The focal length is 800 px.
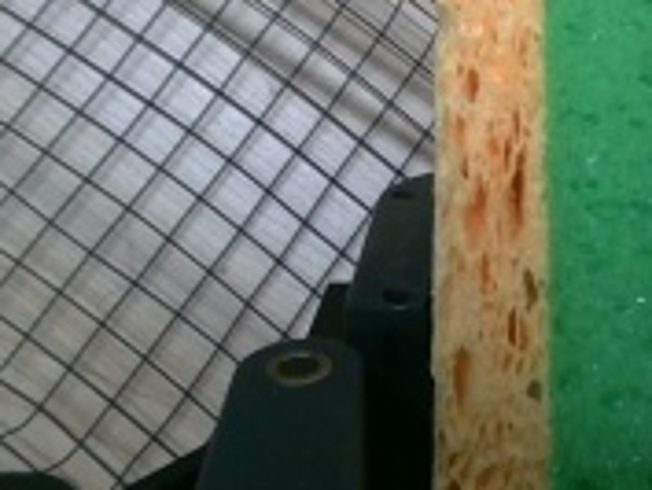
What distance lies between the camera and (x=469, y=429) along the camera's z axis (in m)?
0.069

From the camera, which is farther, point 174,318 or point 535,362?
point 174,318

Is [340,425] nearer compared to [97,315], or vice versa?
[340,425]

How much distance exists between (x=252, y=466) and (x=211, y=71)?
0.560ft

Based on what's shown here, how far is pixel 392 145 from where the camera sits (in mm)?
213

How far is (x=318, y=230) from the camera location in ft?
0.694

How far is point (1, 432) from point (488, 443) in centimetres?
17.5

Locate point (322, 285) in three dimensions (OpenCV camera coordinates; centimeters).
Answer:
(0.0, 1.0, 20.9)

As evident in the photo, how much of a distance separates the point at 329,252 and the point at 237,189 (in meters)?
0.029

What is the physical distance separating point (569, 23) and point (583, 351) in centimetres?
3.1

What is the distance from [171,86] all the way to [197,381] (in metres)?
0.077

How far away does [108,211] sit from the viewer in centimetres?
21.9

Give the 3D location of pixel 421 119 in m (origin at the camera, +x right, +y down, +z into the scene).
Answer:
(0.026, -0.034, 0.213)

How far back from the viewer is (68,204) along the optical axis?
22.0cm

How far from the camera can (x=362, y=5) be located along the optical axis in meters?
0.219

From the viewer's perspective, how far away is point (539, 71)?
2.80 inches

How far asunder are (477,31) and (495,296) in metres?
0.025

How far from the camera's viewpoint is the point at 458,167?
0.072m

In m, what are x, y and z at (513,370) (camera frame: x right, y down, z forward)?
(0.016, 0.011, 0.068)

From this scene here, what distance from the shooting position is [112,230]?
0.715 feet
